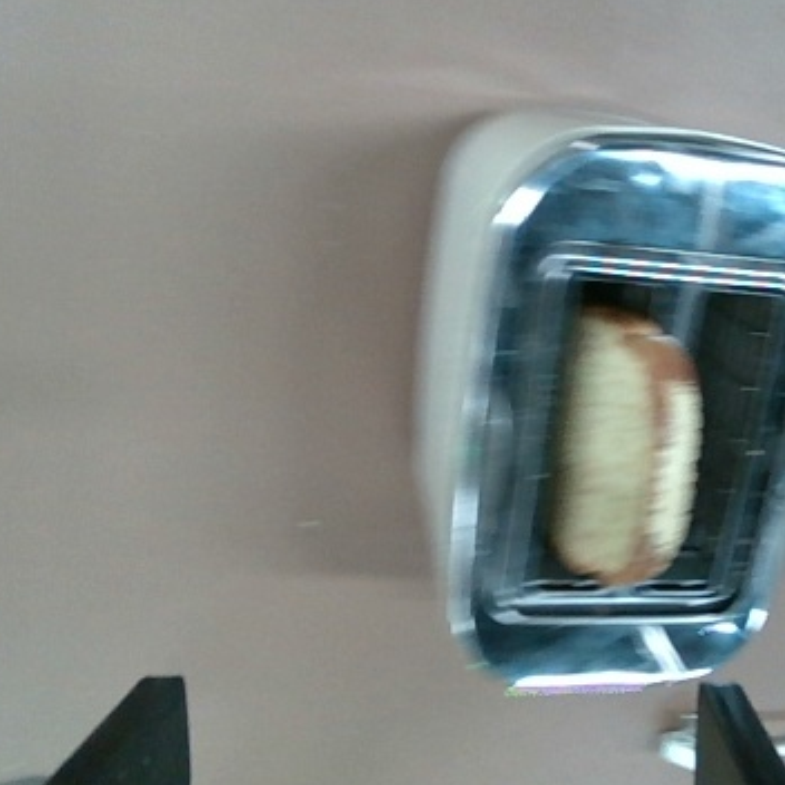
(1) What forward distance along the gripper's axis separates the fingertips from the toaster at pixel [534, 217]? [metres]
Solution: 0.17 m
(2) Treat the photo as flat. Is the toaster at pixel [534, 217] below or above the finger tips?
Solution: above
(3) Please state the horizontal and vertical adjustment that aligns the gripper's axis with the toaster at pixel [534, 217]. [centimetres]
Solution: right: 2 cm, then up: 10 cm
